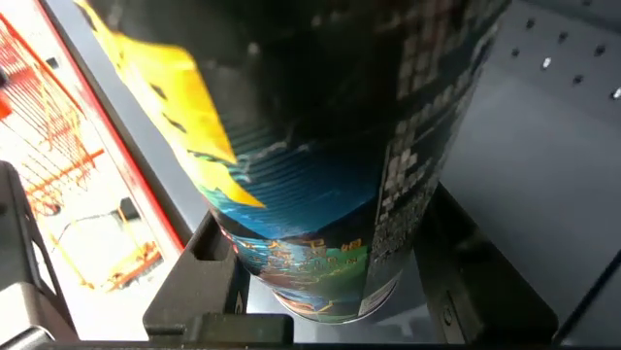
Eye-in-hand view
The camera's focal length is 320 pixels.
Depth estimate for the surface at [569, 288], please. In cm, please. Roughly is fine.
Roughly 18 centimeters
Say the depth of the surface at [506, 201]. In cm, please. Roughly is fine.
Roughly 21 centimeters
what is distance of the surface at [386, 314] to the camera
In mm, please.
Roughly 176 millimeters
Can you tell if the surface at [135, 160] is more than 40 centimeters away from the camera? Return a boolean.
False
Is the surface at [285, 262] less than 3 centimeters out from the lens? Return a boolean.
False
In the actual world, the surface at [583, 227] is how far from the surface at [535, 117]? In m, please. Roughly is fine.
Roughly 0.09 meters
